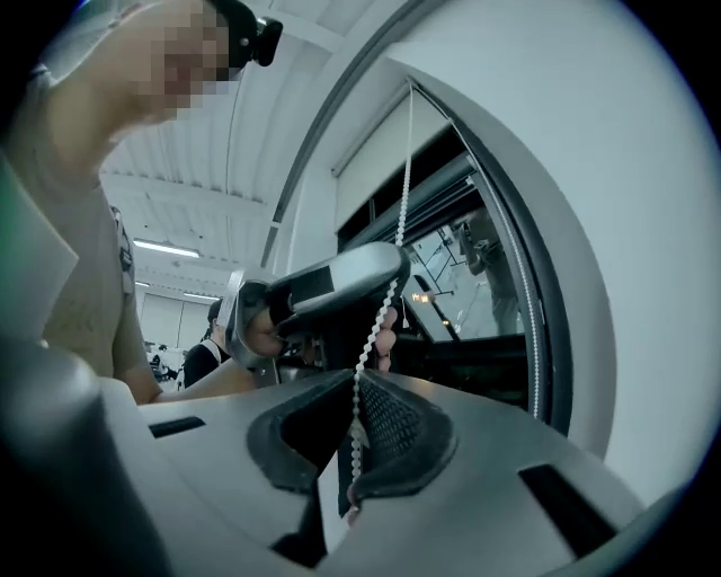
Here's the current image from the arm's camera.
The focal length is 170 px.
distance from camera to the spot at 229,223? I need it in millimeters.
About 1946 millimeters
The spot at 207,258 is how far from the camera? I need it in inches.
About 105.4 inches
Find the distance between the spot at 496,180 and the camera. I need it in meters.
About 0.285 meters
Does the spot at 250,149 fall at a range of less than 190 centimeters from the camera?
Yes
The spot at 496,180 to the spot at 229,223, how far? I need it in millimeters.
About 2720 millimeters
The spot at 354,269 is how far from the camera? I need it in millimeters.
About 103 millimeters
